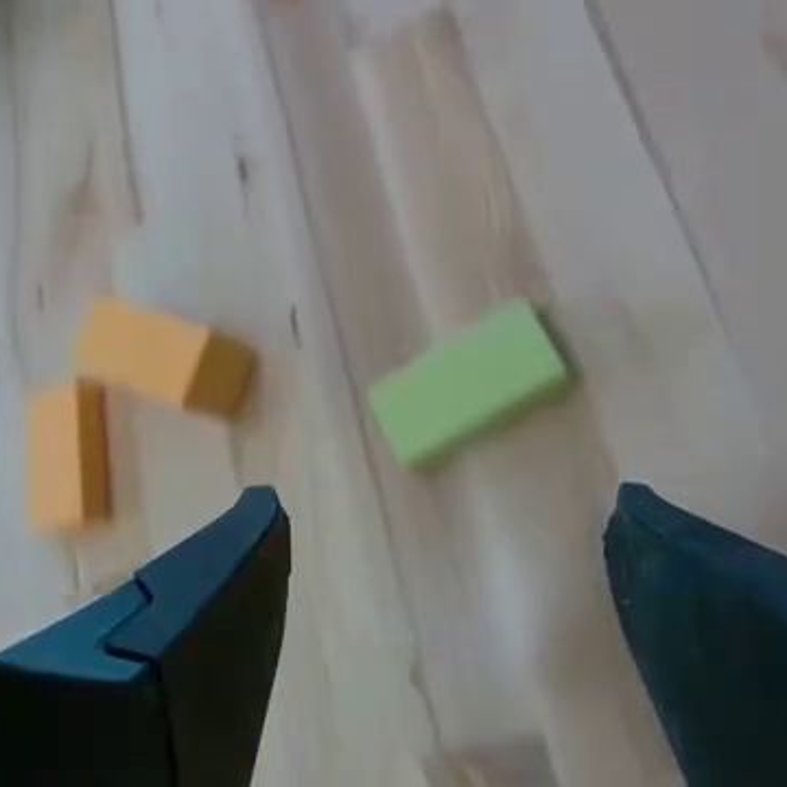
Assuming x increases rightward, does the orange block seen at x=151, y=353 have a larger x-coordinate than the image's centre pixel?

No

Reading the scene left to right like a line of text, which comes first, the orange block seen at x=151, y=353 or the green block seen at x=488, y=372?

The orange block

